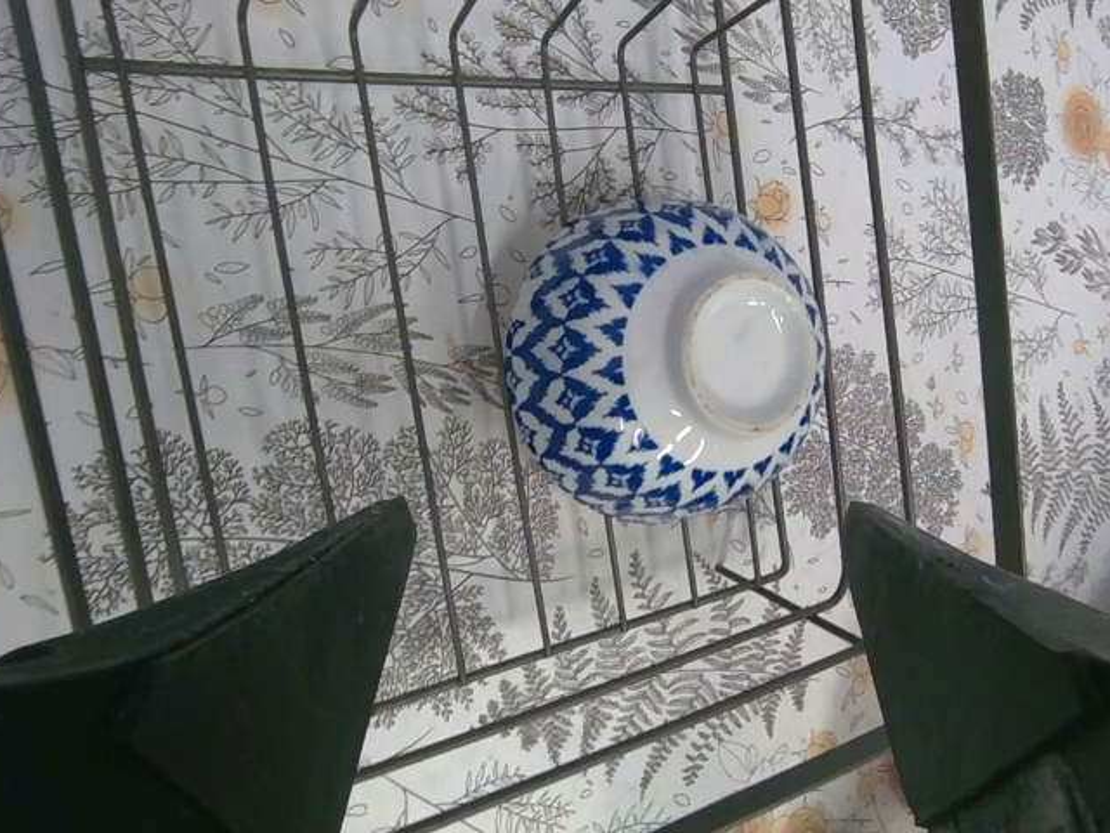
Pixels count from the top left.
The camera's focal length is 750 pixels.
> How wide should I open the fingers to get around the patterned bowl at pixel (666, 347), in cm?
10.1 cm
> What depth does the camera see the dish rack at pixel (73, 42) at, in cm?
20.6 cm
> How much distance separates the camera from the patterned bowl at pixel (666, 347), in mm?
216 mm
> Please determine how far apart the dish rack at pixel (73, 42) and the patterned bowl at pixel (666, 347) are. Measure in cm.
18.6 cm
